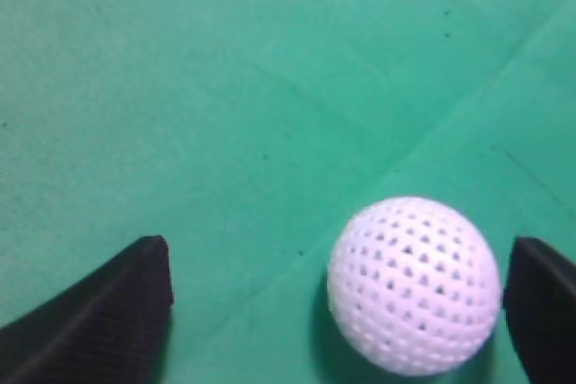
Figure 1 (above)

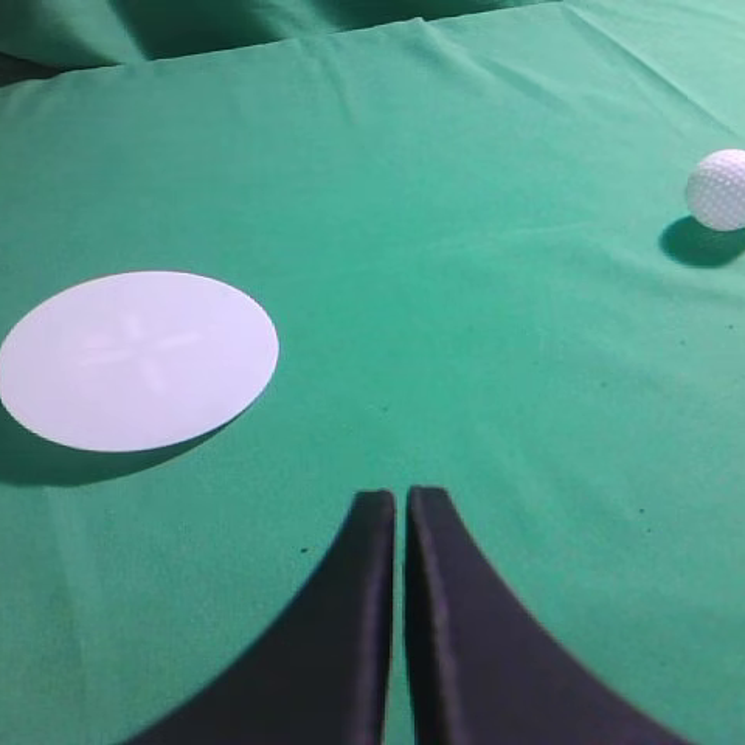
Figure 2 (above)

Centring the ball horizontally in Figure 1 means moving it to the left.
